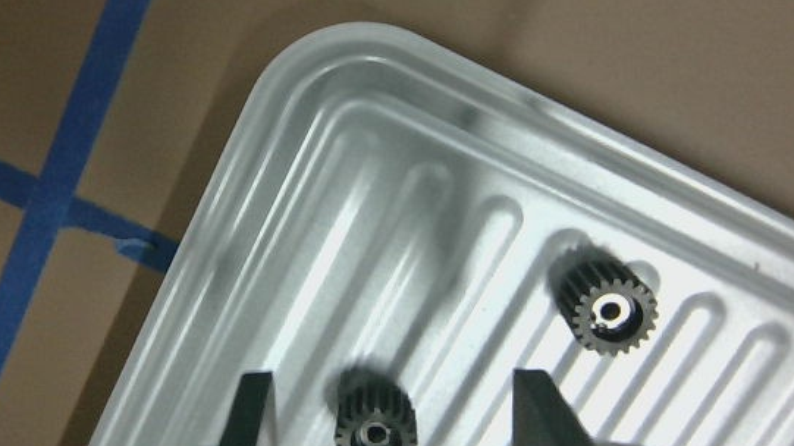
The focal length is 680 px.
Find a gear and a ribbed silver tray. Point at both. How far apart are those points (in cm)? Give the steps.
Gear: pixel (376, 426), depth ≈ 18.2 cm
Ribbed silver tray: pixel (395, 198), depth ≈ 17.5 cm
Difference in the image plane ≈ 6.1 cm
Depth difference = 18.2 - 17.5 = 0.7 cm
Total distance = sqrt(difference in the image plane^2 + depth difference^2) = sqrt(6.1^2 + 0.7^2) = 6.1 cm
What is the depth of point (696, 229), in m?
0.175
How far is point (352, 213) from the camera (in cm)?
17.6
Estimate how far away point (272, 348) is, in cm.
18.4
